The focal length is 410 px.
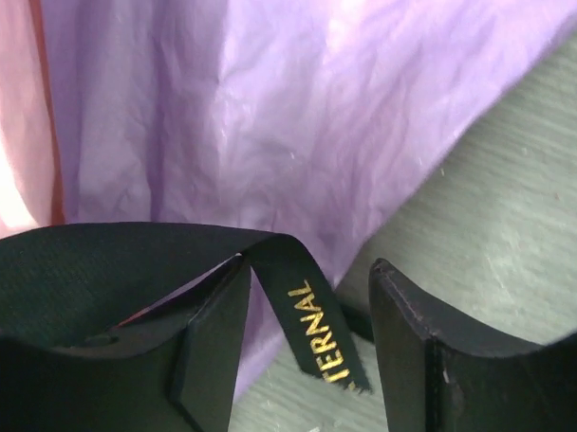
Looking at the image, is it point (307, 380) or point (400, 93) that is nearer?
point (400, 93)

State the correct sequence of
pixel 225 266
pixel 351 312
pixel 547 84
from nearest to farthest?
pixel 225 266
pixel 547 84
pixel 351 312

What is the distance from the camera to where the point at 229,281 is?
117 millimetres

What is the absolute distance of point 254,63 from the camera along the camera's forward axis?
0.16 meters

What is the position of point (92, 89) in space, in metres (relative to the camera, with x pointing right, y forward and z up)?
(-0.072, 0.156, 0.047)

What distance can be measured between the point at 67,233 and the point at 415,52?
133 millimetres

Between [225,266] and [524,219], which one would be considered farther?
[524,219]

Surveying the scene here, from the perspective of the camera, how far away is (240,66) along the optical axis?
15.7 centimetres

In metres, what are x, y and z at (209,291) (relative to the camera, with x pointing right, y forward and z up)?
(-0.020, 0.108, -0.020)

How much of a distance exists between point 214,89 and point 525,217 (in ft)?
0.44

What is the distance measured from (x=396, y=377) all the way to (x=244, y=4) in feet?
0.45

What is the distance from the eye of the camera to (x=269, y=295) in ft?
0.51

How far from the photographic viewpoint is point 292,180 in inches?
6.57

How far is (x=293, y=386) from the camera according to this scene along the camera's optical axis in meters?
0.19

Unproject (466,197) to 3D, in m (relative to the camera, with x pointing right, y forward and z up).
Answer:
(0.074, 0.165, 0.008)

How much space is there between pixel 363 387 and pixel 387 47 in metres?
0.15

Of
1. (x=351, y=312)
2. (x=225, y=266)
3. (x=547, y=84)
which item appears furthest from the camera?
(x=351, y=312)

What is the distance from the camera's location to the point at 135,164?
0.17 m

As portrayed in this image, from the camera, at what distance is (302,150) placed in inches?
6.45

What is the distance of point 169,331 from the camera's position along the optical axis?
8.3 centimetres

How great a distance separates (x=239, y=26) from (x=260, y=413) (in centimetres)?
17.3

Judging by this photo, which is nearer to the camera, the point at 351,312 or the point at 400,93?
the point at 400,93

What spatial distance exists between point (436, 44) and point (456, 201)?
0.06 metres
